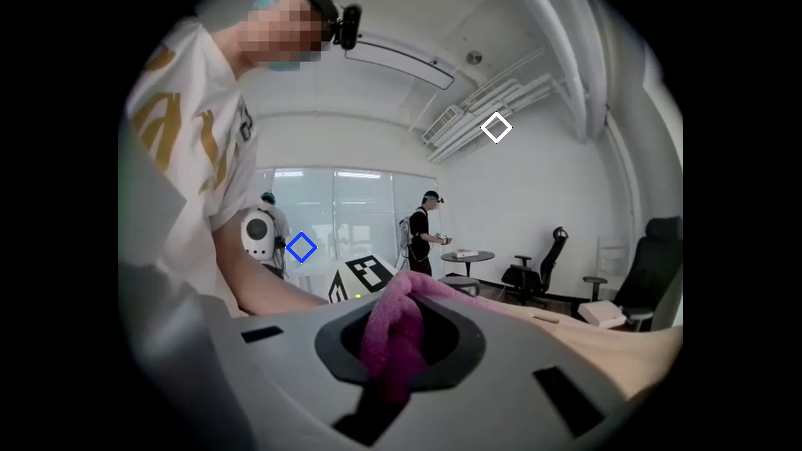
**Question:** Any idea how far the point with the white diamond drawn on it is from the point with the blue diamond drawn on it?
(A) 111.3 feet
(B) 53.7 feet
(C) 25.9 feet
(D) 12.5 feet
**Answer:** D

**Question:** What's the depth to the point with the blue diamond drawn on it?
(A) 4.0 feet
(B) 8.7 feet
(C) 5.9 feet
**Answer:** C

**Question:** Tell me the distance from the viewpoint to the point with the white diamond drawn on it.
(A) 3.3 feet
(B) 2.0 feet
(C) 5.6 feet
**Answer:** C

